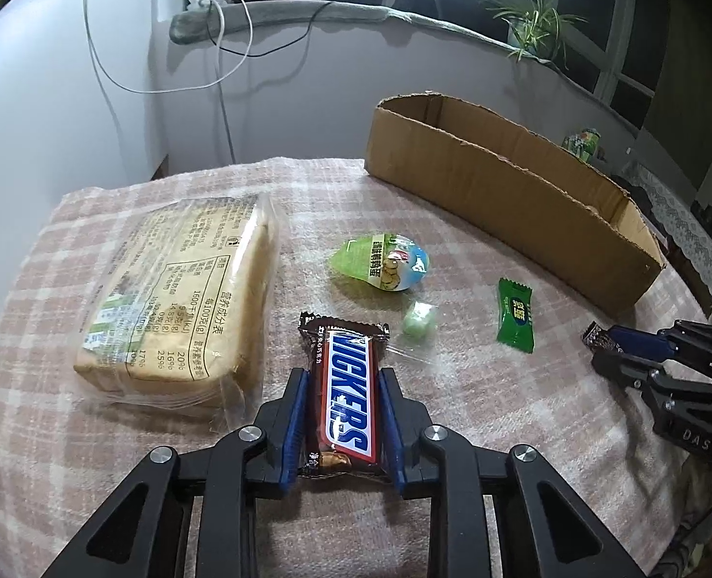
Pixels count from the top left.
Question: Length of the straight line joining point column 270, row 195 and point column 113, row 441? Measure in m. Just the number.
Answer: 0.182

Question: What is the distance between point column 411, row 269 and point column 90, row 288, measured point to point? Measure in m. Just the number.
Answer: 0.193

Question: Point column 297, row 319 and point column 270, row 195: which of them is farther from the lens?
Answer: point column 270, row 195

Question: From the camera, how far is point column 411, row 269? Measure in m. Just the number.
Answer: 0.145

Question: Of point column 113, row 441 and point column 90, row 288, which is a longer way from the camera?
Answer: point column 90, row 288

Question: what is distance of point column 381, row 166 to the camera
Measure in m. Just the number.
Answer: 0.226

